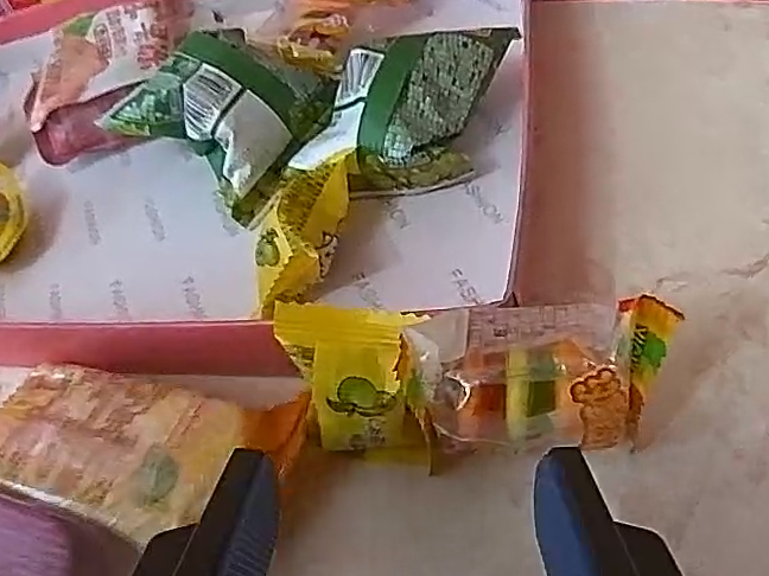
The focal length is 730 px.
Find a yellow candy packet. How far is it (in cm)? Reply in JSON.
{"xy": [293, 250], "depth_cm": 17.9}
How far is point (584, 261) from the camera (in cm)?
18.7
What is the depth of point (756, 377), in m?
0.157
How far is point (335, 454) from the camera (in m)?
0.168
